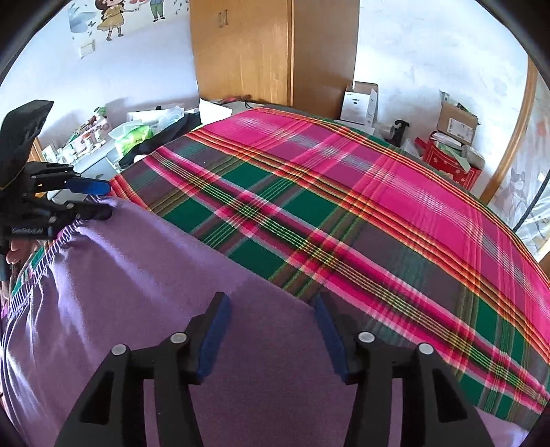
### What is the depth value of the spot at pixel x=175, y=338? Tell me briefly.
About 72 millimetres from the camera.

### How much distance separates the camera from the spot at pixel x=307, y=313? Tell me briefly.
Estimated at 117 millimetres.

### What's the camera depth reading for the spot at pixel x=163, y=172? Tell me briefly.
Estimated at 222 millimetres.

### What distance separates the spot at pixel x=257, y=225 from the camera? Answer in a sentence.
The camera is 169 millimetres from the spot at pixel x=257, y=225.

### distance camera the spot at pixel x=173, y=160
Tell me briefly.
Close to 237 millimetres.

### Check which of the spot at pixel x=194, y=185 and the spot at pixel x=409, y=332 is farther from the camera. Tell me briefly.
Probably the spot at pixel x=194, y=185.

